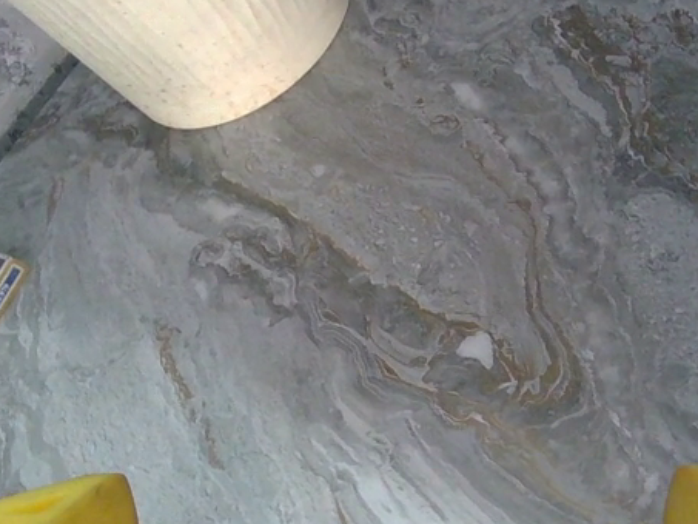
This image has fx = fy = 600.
Depth comparison between the point at (666, 463) and the point at (107, 133): which is farther?
Answer: The point at (107, 133)
What's the spatial distance between the point at (28, 73) and the point at (107, 133)?
Answer: Roughly 16.7 cm
The point at (349, 97) or the point at (28, 73), which one's closer?
Answer: The point at (349, 97)
Can you tell how far the point at (23, 458) is from the camera?
Answer: Roughly 42.1 cm
For this image, determine the depth of the point at (463, 102).
Answer: Roughly 40.1 cm
